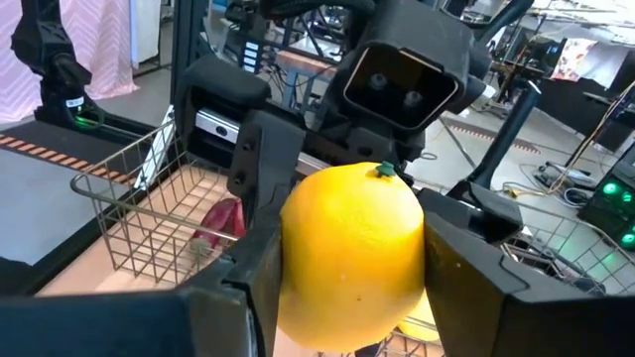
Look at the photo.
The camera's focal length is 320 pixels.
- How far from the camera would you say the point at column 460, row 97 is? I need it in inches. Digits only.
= 5.6
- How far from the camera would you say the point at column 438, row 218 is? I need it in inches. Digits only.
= 3.9
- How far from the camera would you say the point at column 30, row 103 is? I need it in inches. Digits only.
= 77.1
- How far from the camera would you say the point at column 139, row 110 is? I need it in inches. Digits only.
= 99.3
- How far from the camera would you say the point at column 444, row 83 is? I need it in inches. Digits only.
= 5.5
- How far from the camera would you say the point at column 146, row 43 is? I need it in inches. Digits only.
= 119.1
